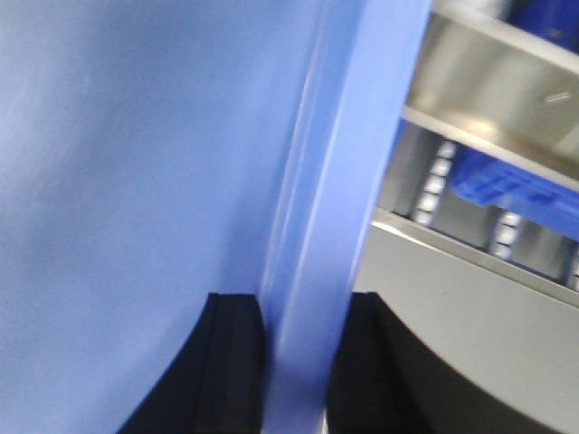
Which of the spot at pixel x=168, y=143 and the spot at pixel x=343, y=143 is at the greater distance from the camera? The spot at pixel x=168, y=143.
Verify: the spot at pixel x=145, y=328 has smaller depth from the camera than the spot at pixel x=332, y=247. No.
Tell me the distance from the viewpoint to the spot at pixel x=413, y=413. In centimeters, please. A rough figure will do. 7 cm.
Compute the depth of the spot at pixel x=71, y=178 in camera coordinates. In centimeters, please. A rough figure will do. 16 cm.
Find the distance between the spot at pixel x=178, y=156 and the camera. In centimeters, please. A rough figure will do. 16 cm.
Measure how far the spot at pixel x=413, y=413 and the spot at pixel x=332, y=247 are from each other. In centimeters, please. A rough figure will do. 4 cm.
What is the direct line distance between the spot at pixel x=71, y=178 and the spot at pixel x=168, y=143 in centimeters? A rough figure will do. 4 cm.
